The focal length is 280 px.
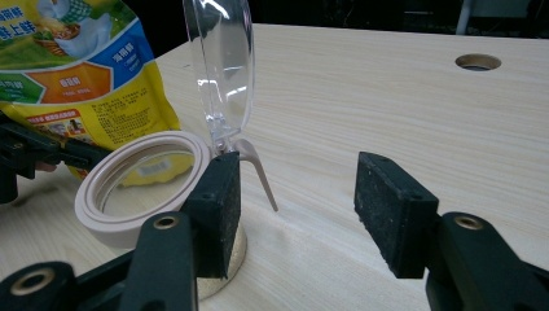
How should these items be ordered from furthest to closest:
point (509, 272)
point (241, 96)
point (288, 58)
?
point (288, 58) → point (241, 96) → point (509, 272)

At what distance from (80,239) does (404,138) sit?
12.87 inches

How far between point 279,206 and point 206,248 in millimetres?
177

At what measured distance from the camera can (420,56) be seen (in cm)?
40.2

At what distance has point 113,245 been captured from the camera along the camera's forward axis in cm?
14.3

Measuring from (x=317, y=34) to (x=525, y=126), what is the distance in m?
0.365

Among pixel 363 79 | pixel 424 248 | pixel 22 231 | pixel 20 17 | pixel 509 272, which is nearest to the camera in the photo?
pixel 509 272

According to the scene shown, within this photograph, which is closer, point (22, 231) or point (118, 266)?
point (118, 266)

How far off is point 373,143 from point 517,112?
5.93 inches

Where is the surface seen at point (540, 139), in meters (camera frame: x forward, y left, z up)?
(0.254, -0.243, 0.015)

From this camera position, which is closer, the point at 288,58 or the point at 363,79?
the point at 363,79

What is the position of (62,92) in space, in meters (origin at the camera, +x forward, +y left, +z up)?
(0.219, 0.165, 0.050)

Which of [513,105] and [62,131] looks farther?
[513,105]

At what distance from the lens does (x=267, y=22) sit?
163.2cm

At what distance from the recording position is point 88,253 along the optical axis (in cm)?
24.4

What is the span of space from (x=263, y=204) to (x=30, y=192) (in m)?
0.283

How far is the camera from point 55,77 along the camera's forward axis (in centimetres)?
21.2

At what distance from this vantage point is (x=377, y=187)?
0.086 meters

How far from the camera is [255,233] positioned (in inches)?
9.09

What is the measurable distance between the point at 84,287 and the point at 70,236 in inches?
10.12

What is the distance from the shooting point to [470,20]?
4.566ft

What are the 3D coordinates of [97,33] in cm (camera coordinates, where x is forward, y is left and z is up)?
(20.6, 13.0, 9.1)

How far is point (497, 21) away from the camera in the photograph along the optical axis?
1415 millimetres
